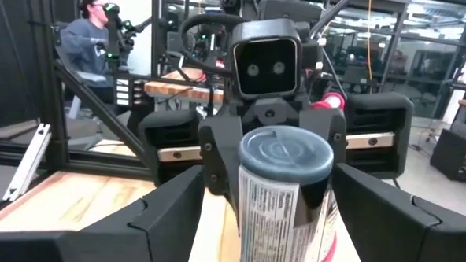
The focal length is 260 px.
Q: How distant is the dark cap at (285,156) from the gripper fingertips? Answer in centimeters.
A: roughly 2.7 centimeters
